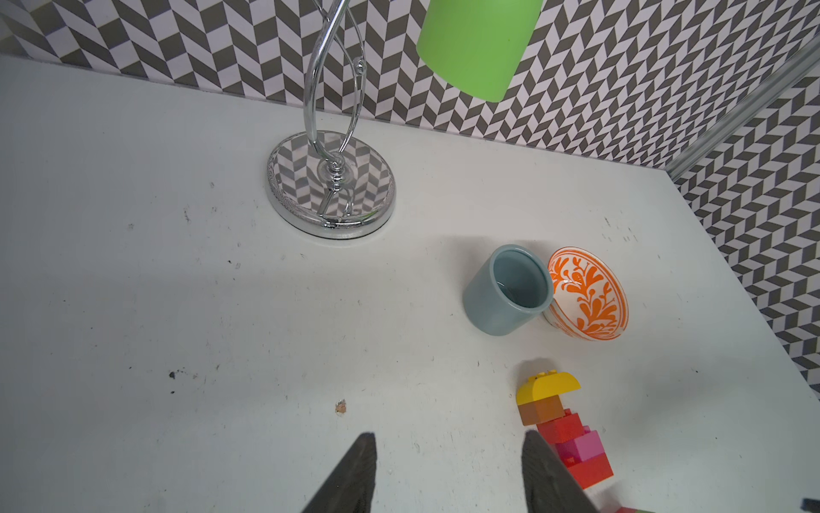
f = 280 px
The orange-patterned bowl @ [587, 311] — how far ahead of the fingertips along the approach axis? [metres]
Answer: 0.259
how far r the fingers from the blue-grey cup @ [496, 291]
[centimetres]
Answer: 19.7
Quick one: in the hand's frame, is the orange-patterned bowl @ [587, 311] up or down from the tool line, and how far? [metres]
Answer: 0.122 down
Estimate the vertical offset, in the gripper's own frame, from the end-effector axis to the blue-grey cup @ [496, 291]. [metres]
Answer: 0.051 down
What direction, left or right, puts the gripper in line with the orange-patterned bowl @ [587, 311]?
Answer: right
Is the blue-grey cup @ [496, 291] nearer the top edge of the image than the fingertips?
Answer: yes
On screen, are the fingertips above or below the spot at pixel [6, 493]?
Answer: above
